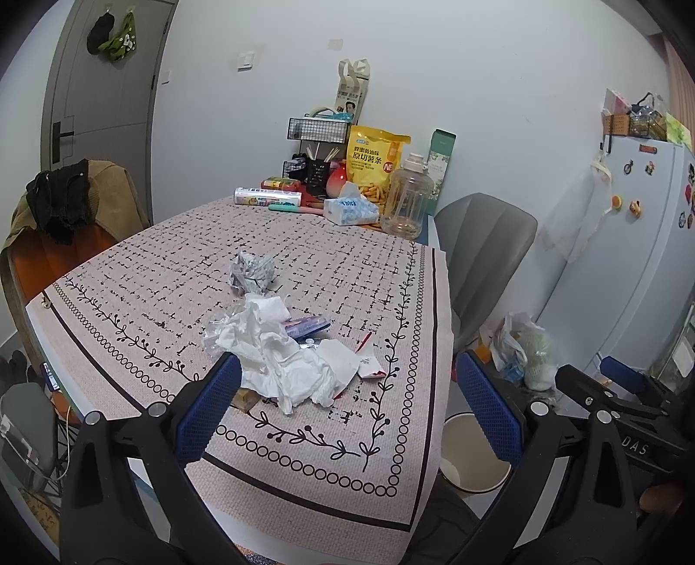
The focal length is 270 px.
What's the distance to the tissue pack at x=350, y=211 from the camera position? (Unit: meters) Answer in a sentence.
The tissue pack at x=350, y=211 has a depth from the camera of 0.694 m.
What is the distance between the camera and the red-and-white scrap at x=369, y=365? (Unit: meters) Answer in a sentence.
From where the picture was taken, the red-and-white scrap at x=369, y=365 is about 0.300 m away.
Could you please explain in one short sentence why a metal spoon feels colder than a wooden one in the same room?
Metal conducts heat away from your hand faster than wood does.
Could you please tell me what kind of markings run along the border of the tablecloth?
Dark lines, small circles and leafy vines
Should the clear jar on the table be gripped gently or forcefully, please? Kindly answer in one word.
Gently
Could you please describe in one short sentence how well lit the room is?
The room is bright enough to see the table and its contents clearly.
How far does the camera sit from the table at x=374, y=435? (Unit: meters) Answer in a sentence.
The distance between the lens and the table at x=374, y=435 is 0.229 m.
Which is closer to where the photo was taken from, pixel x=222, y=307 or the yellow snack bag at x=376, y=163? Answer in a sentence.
In the depth comparison of pixel x=222, y=307 and the yellow snack bag at x=376, y=163, the closer one is pixel x=222, y=307.
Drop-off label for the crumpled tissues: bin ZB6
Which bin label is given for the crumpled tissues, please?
Bin ZB6
